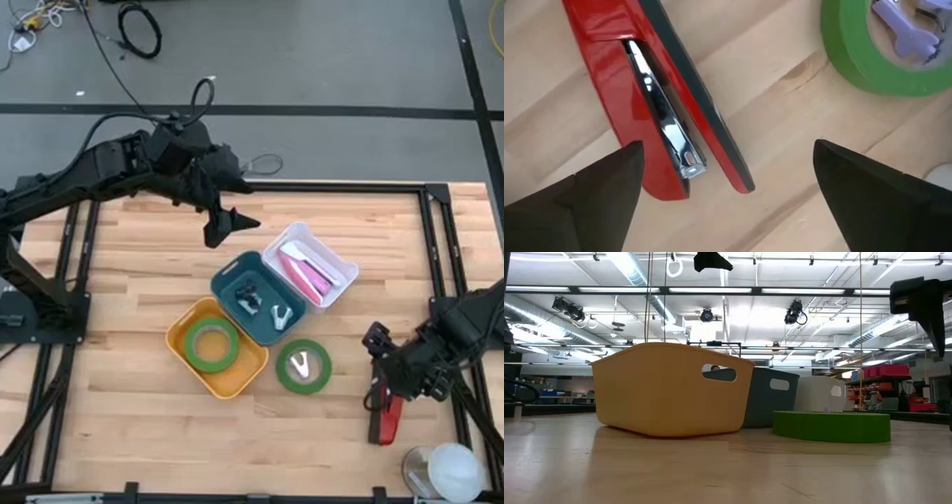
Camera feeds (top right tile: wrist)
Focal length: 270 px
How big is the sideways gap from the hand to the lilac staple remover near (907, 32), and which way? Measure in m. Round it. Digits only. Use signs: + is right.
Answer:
0.13
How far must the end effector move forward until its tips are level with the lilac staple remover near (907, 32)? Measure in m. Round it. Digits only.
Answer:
0.10
